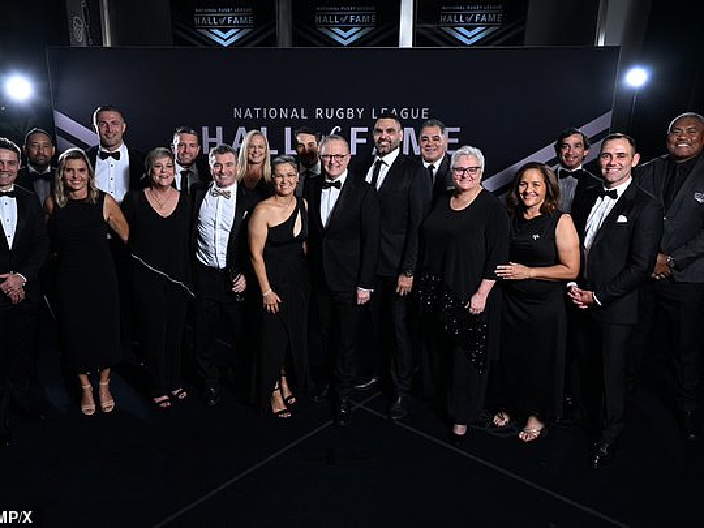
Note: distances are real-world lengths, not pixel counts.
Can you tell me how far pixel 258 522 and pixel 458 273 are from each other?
1531 millimetres

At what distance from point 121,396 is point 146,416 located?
1.18ft

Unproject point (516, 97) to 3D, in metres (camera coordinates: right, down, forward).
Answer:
(1.38, -1.39, 4.47)

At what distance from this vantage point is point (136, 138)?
15.3ft

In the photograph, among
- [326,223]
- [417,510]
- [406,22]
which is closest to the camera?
[417,510]

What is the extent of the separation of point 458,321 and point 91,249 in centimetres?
208

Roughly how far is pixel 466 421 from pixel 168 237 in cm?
201

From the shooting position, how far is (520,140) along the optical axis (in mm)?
4525

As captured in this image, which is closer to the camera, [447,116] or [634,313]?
[634,313]

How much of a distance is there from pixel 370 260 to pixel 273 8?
5101 millimetres

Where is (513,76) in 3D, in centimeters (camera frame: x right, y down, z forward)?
(133, -156, 443)

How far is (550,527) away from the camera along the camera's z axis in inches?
93.5

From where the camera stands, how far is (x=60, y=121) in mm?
4658

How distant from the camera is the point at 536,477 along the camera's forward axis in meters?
2.72

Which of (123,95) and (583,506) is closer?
(583,506)

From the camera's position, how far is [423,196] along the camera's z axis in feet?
10.1

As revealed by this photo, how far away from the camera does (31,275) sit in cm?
283

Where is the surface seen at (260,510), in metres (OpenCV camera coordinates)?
(-0.43, 1.14, 2.44)

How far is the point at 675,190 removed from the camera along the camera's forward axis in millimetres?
3170

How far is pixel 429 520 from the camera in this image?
94.7 inches

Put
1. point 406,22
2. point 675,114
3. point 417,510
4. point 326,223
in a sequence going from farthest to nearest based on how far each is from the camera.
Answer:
point 406,22, point 675,114, point 326,223, point 417,510

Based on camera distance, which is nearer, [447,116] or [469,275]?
[469,275]

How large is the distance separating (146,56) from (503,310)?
12.1 ft
